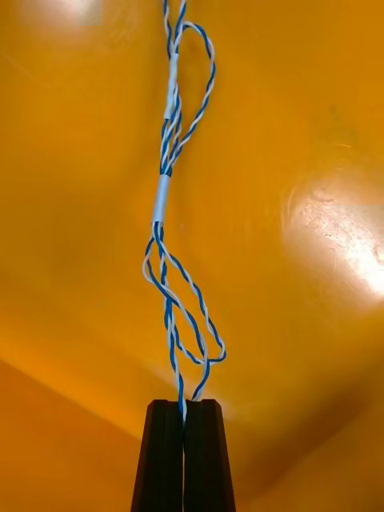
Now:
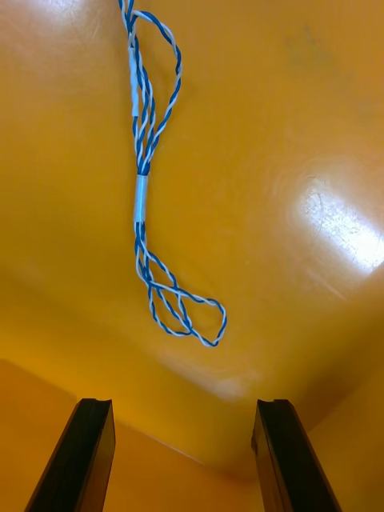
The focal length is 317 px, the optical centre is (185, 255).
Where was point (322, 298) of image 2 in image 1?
[328, 340]
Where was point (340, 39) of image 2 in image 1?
[363, 119]
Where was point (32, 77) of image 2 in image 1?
[81, 136]
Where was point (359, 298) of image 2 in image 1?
[362, 342]
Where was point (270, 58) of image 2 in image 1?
[299, 132]
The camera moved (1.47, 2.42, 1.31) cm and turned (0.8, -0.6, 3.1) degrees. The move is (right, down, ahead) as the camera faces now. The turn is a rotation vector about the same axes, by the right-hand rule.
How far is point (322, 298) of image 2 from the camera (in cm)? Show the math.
Same point in image 1: (328, 340)
Lens distortion: small
Corrected for the turn = (328, 340) rotated by (-0.8, 0.6, -3.1) degrees = (337, 337)
Shift in y = 337 − 298 = 39 px
Pixels from centre = 337 − 255 = 82 px
Depth = (focal length × move down − pixels from centre × move ahead) / shift = (317 × 2.42 − 82 × 1.31) / 39 = (767.14 − 107.42) / 39 = 659.72 / 39 = 16.9 cm
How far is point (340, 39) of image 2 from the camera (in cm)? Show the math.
Same point in image 1: (363, 119)
Lens distortion: too large to triangulate
Depth ≈ 12.5 cm
